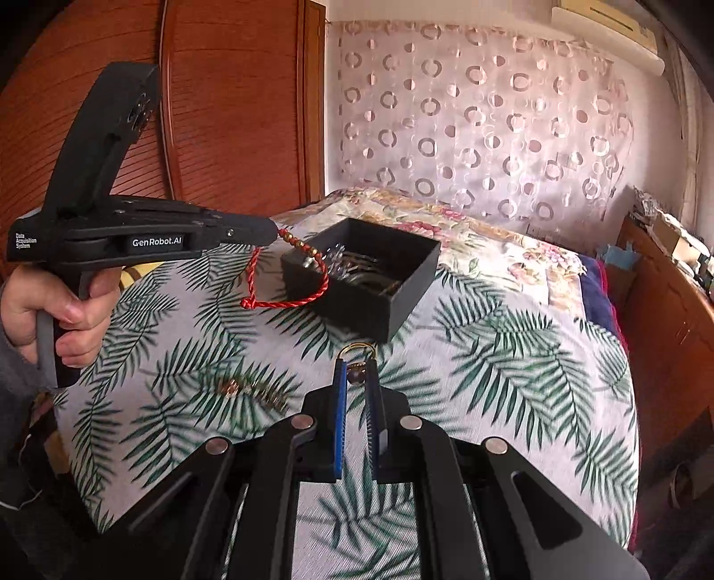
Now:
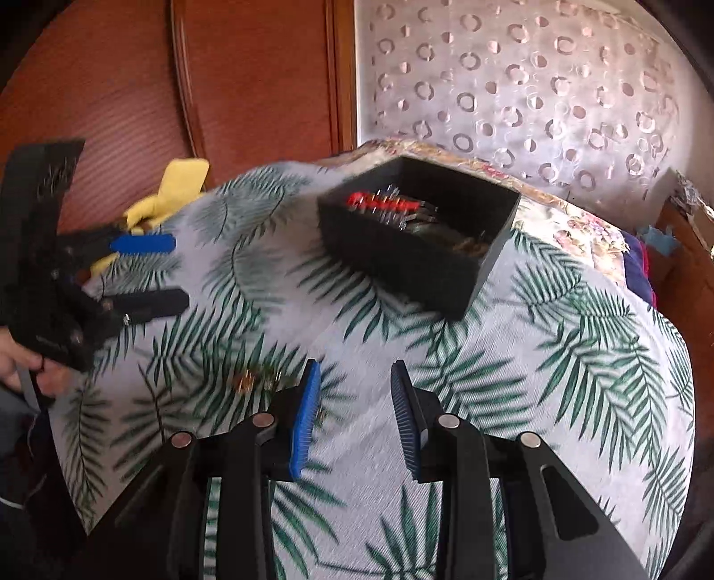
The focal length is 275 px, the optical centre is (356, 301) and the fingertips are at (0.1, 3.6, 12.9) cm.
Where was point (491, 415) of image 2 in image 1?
[410, 407]
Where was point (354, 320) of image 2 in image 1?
[308, 345]
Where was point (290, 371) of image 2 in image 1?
[263, 380]
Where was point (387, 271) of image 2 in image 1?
[332, 311]
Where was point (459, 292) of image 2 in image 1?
[382, 323]
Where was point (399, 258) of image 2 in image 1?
[338, 300]
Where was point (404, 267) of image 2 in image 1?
[343, 306]
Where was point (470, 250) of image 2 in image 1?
[390, 293]
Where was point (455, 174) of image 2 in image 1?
[391, 231]
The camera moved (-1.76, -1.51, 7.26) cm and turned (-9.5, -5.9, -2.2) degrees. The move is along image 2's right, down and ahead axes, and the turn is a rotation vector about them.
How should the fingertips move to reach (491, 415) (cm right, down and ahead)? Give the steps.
In image 1: (410, 407)
Lens distortion: too large to triangulate
Estimated depth ~ 13.5 cm
Right of the camera ~ 7.8 cm
Down from the camera ~ 6.6 cm
Offset = (right, down, depth) - fingertips = (7.8, 6.6, 13.5) - (0.1, 3.6, 12.9) = (7.7, 3.0, 0.6) cm
Between the fingers? no
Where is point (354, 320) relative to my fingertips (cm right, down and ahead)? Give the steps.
In image 1: (308, 345)
Lens distortion: too large to triangulate
Estimated depth ~ 18.8 cm
Right of the camera = (x - centre x) * depth / focal length = (354 - 356) * 18.8 / 275 = -0.1 cm
Down from the camera = (y - centre y) * depth / focal length = (320 - 301) * 18.8 / 275 = 1.3 cm
Offset = (right, down, depth) - fingertips = (-0.1, 1.3, 18.8) - (0.1, 3.6, 12.9) = (-0.2, -2.3, 5.9) cm
Between the fingers? no
